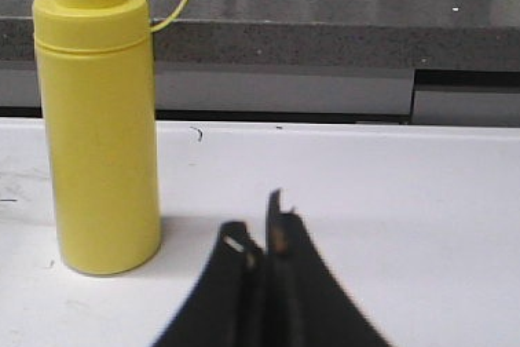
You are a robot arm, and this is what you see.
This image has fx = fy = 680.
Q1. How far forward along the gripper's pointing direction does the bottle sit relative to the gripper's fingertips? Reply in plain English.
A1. Looking down the gripper's axis, the fingertips are behind the bottle by 23.8 centimeters.

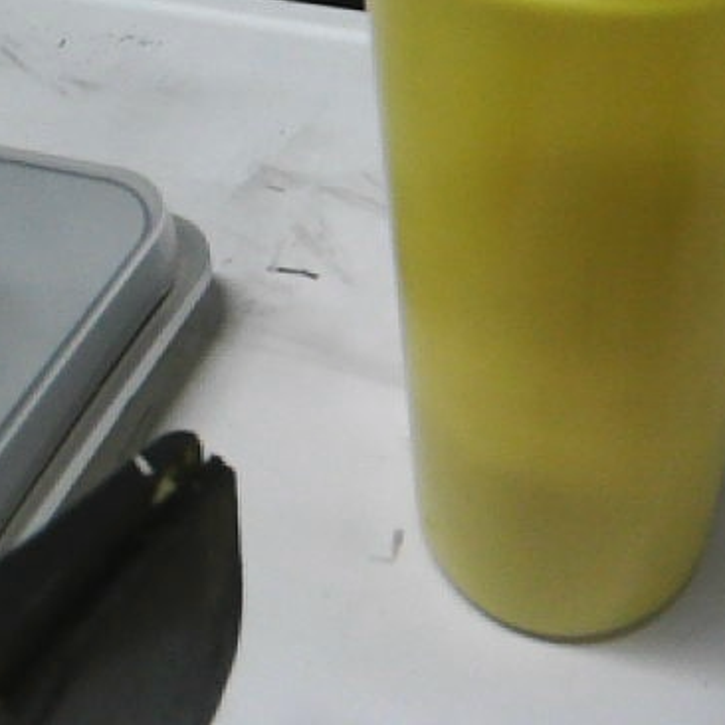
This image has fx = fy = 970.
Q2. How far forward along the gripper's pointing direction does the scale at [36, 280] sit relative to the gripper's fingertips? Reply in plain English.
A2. Looking down the gripper's axis, the fingertips are behind the scale by 9.9 centimeters.

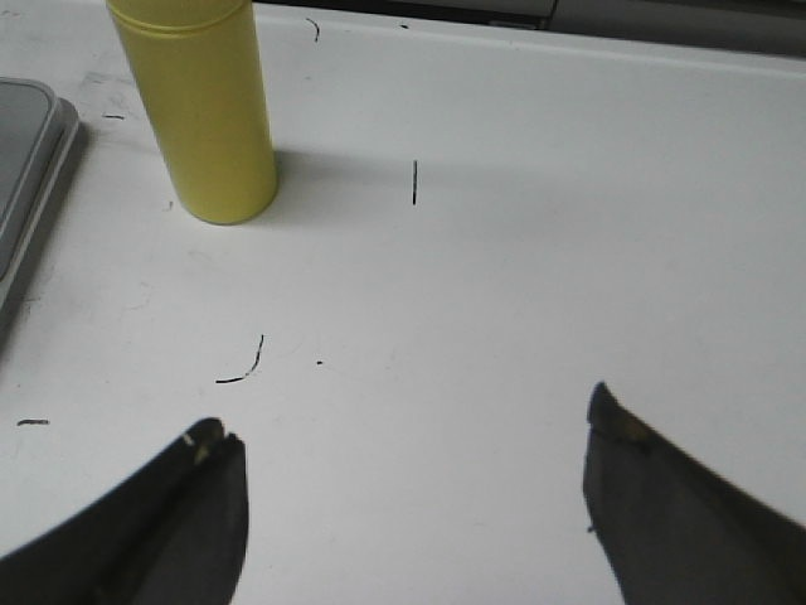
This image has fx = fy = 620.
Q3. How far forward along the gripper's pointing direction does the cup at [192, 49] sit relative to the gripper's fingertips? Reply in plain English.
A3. Looking down the gripper's axis, the fingertips are behind the cup by 19.4 centimeters.

